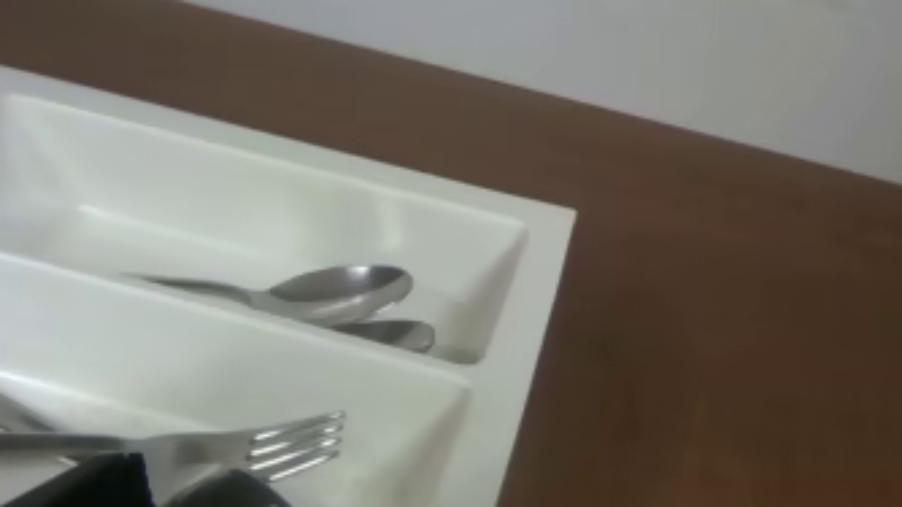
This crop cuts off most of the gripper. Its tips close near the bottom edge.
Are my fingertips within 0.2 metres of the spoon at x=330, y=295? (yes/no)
no
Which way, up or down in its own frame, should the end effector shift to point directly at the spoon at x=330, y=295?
down
